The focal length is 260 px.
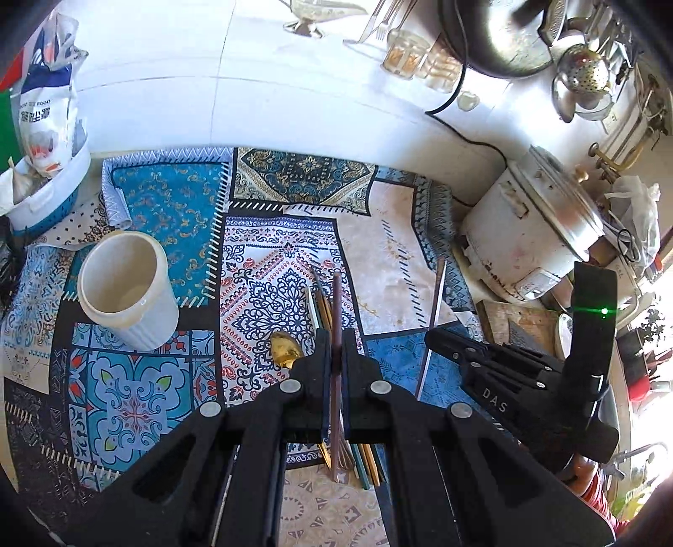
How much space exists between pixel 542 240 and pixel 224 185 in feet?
1.750

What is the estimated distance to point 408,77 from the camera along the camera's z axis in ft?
0.968

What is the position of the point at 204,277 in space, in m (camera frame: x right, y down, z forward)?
(-0.159, 0.008, 0.282)

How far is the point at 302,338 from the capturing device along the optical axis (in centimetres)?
28.7

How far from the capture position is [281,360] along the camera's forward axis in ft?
0.852

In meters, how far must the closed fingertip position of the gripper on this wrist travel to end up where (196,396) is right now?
0.183

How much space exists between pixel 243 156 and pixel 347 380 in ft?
1.233

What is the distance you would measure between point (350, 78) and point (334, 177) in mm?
176

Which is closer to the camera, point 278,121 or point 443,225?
point 278,121

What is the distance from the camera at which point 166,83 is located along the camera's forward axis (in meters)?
0.230

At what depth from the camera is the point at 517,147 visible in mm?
410

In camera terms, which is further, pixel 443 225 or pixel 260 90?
pixel 443 225

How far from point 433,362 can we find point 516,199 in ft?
0.974

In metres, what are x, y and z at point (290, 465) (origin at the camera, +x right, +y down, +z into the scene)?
(-0.047, 0.193, 0.201)

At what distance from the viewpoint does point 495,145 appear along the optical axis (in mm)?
409

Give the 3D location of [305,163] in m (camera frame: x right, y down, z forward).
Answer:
(-0.052, -0.172, 0.390)

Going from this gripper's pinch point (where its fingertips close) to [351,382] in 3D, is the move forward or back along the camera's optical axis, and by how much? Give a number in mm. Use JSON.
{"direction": "back", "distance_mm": 47}

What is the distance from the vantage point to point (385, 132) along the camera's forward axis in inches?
14.89

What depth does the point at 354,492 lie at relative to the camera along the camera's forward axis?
0.651 feet

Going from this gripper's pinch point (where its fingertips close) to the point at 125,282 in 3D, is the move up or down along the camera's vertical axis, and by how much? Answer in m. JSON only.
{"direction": "up", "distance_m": 0.023}

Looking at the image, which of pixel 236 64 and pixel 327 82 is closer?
pixel 236 64

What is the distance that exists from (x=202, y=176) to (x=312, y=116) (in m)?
0.202

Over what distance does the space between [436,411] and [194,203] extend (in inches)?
15.35

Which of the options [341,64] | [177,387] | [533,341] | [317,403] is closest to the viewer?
[317,403]

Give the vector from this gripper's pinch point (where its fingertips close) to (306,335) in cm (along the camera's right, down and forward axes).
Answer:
(-3.5, 3.9, 16.0)

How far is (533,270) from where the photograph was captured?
0.364 meters

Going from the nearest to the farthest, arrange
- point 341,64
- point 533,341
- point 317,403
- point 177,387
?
point 317,403
point 177,387
point 341,64
point 533,341
